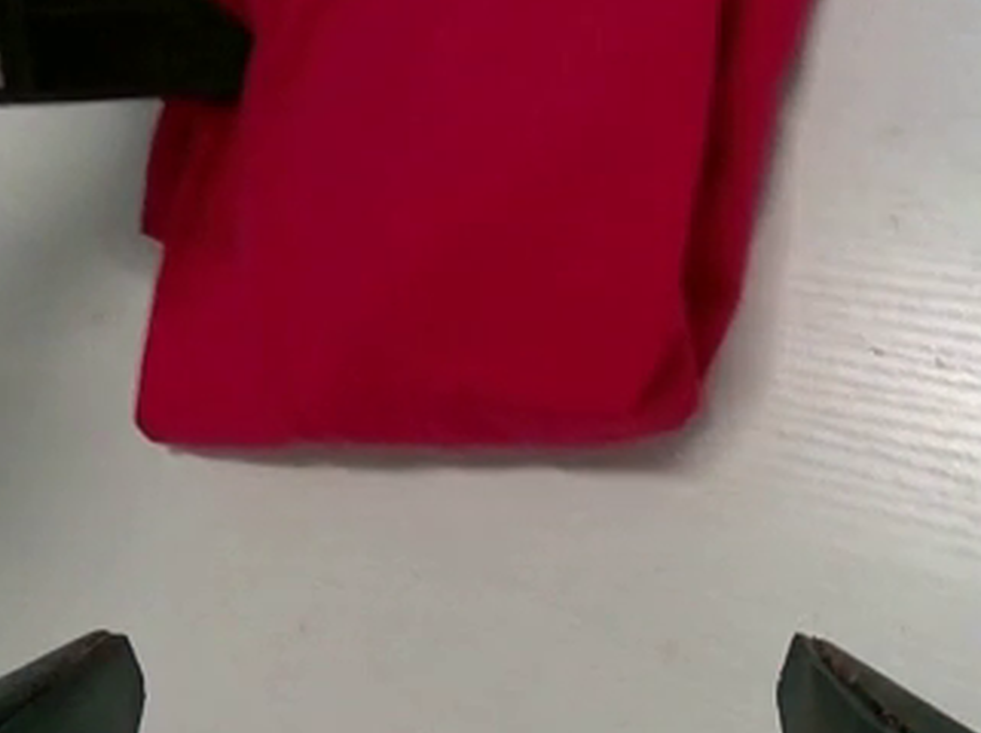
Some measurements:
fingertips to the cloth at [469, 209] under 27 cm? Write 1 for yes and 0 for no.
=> 1
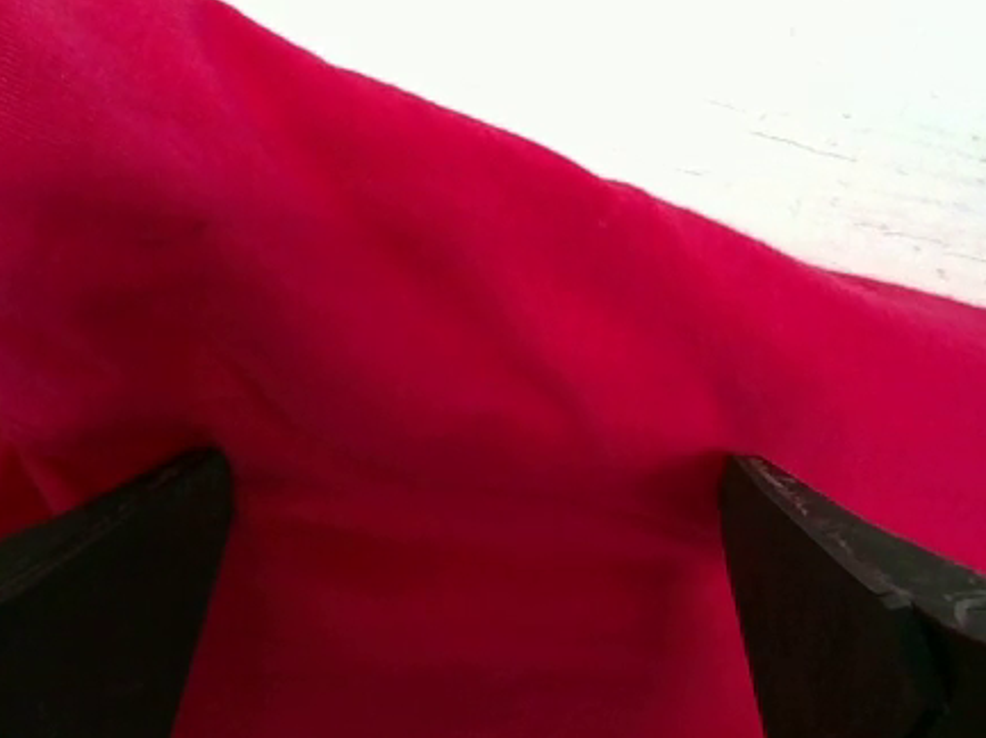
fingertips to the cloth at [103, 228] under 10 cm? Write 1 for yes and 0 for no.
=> 1
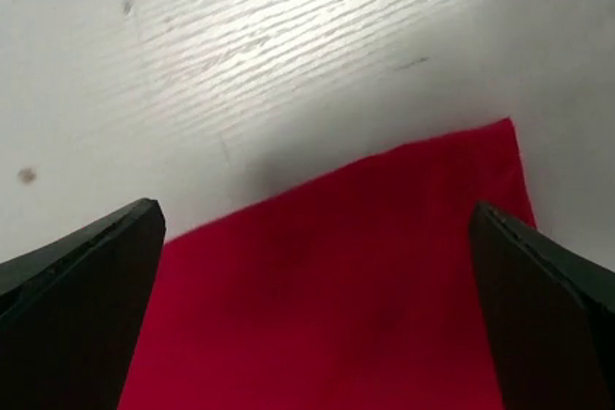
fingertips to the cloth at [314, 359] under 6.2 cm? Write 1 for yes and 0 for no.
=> 0
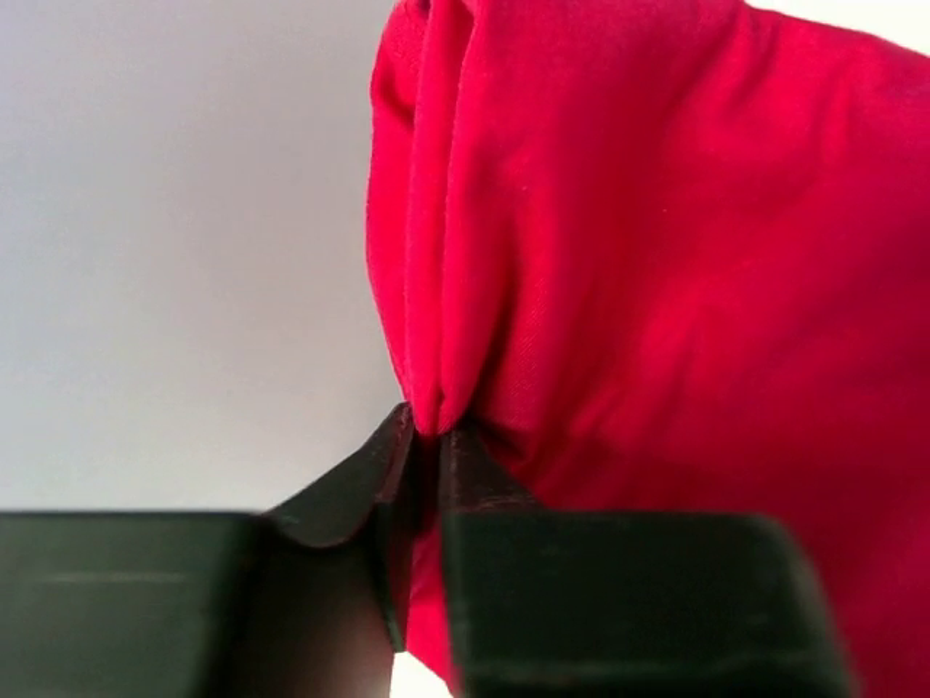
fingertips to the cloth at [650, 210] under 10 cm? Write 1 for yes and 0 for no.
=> 1
